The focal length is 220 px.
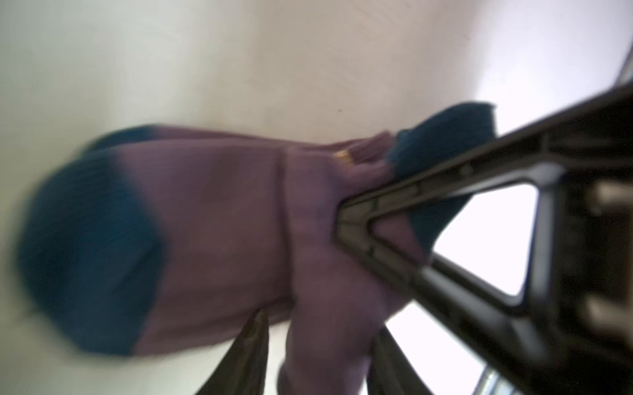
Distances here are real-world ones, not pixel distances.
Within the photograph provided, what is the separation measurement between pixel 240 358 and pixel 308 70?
0.339 ft

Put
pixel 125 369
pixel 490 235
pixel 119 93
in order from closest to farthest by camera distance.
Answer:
pixel 119 93, pixel 125 369, pixel 490 235

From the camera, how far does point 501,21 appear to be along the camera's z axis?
11.7 centimetres

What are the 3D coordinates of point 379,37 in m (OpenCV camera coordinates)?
(0.029, -0.069, 0.101)

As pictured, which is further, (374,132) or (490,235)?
(490,235)

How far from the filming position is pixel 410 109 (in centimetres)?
11.3

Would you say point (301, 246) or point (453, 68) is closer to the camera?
point (301, 246)

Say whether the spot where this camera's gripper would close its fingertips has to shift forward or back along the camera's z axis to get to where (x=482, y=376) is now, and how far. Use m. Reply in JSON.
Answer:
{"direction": "forward", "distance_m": 0.088}

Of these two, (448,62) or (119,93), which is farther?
(448,62)

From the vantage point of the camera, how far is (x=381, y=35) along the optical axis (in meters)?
0.10

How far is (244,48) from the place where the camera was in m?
0.09

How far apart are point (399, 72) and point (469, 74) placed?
44 millimetres

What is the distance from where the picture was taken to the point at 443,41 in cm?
11.0

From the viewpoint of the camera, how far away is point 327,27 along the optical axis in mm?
94

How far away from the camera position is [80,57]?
7.4 centimetres

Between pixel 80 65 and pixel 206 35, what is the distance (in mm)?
42

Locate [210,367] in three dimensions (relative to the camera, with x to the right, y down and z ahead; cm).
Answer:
(-5.4, 8.1, 11.2)

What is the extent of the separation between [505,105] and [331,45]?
11.1 centimetres

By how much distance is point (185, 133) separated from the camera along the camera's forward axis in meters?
0.09

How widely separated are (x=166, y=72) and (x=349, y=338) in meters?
0.11

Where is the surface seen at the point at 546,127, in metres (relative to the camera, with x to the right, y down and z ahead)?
(0.051, -0.015, 0.049)

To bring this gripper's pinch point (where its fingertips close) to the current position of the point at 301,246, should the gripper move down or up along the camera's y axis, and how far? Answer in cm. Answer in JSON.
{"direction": "up", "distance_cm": 3.3}

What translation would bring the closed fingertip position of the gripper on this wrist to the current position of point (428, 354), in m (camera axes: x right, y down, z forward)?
(0.081, 0.054, 0.062)

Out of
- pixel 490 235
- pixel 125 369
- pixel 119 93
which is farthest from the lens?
pixel 490 235

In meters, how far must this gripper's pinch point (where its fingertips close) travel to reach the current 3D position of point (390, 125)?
0.10

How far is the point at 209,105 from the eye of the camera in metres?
0.09
